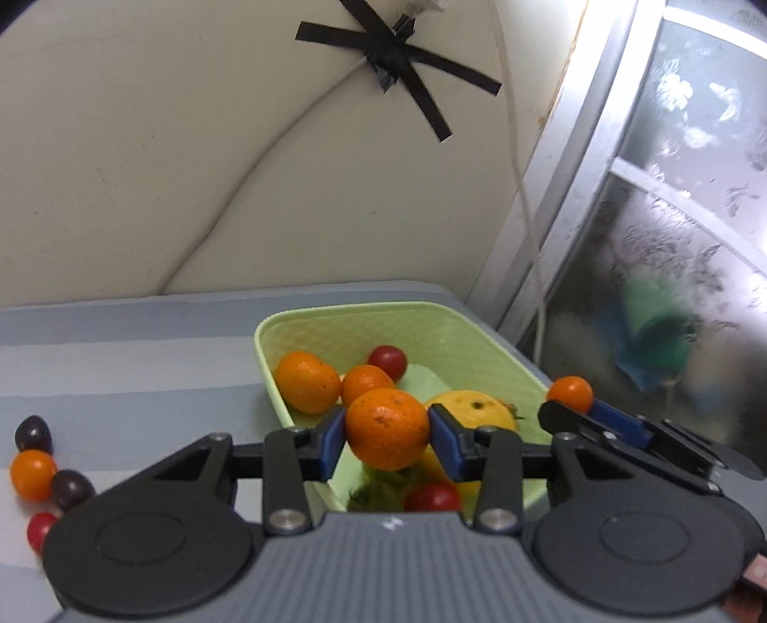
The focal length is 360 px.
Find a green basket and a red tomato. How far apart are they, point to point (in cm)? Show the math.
Green basket: at (448, 351), depth ≈ 29.0 cm
Red tomato: at (387, 358), depth ≈ 25.5 cm
Difference across the image ≈ 5.0 cm
Depth difference = 29.0 - 25.5 = 3.5 cm
Total distance = √(difference across the image² + depth difference²) = √(5.0² + 3.5²) = 6.1 cm
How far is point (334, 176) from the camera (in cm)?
31.7
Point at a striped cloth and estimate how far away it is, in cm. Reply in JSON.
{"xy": [129, 381], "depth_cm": 19.4}
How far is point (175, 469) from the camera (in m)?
0.073
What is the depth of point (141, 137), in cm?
20.0
